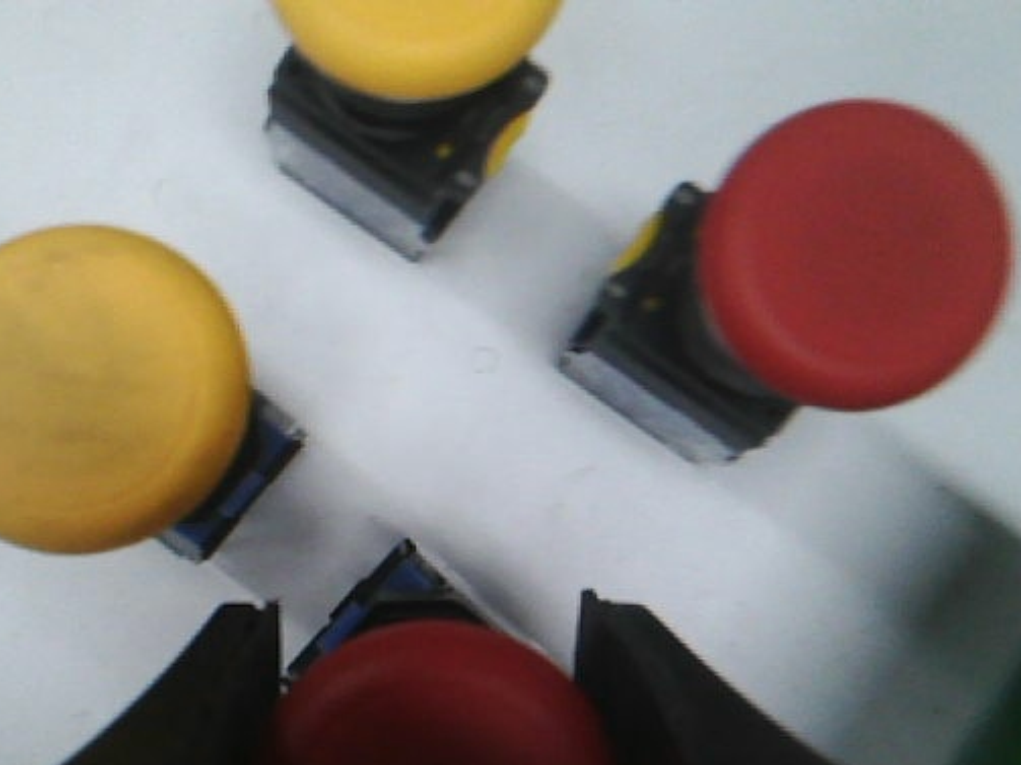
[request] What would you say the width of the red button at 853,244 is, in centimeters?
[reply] 3.8 cm
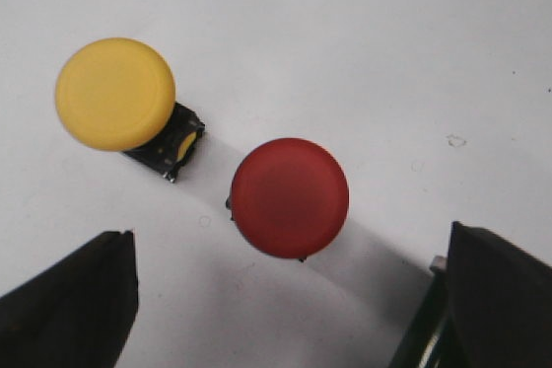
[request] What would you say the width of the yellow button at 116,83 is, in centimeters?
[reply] 3.8 cm
